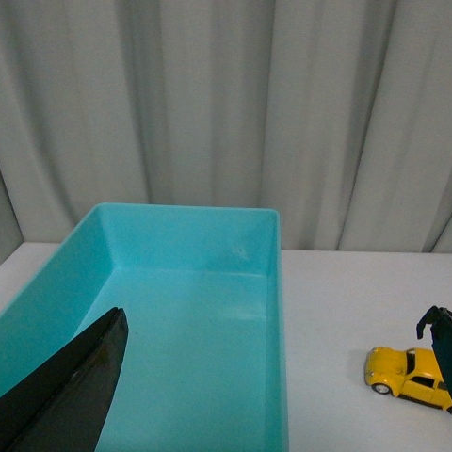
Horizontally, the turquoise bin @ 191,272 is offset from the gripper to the left.
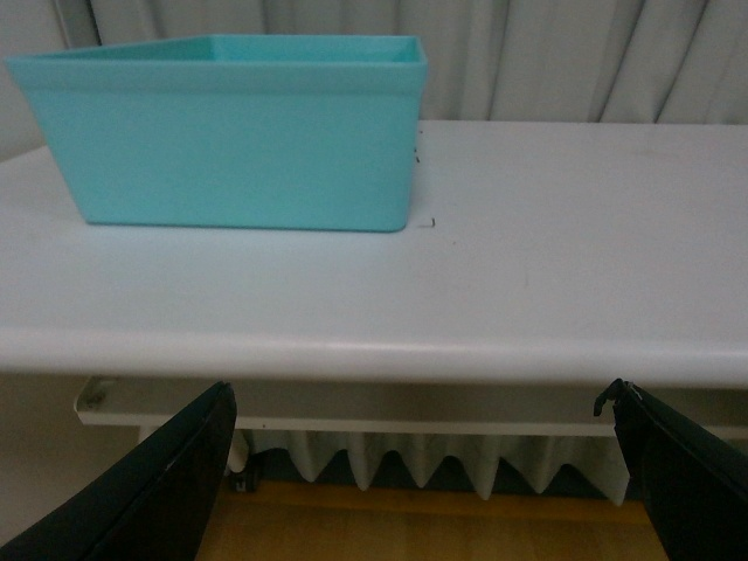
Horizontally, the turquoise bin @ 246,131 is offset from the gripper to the left.
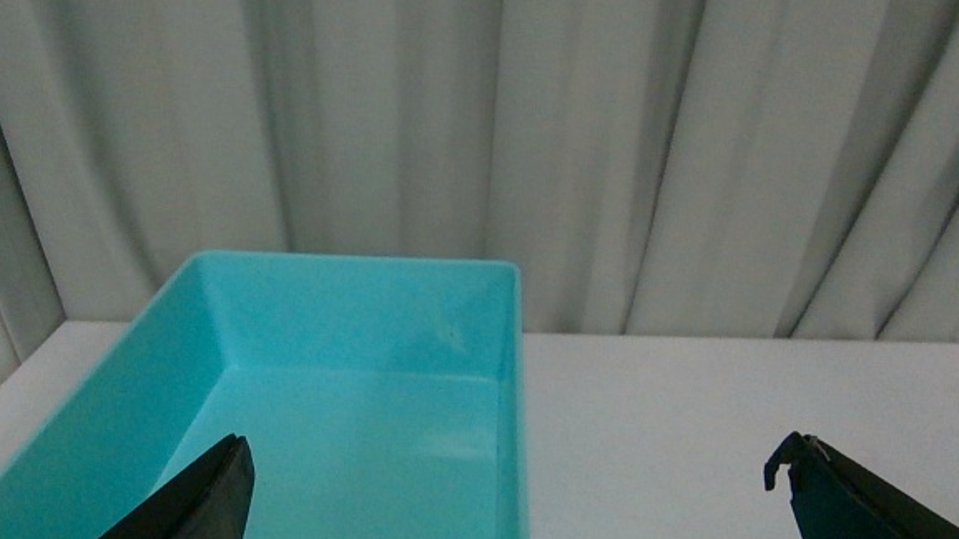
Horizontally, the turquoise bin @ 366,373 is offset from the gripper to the left.
